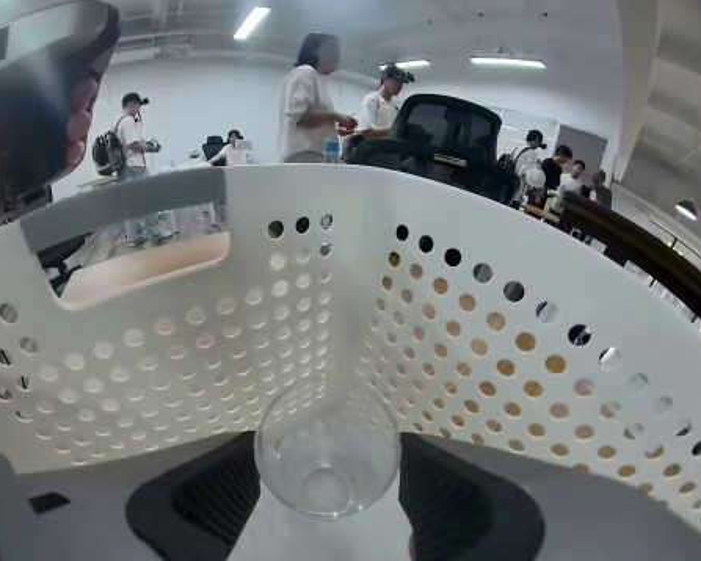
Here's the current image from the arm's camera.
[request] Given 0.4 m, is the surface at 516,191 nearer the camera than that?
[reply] No.
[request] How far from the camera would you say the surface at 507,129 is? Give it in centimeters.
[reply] I'd estimate 392.6 cm.
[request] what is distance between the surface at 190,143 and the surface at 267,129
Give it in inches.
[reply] The distance is about 65.9 in.
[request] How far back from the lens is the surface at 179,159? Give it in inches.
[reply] Depth: 154.4 in.
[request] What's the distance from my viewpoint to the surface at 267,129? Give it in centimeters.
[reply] Close to 481.8 cm.
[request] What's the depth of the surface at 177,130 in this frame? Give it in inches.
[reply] Estimated at 145.0 in.
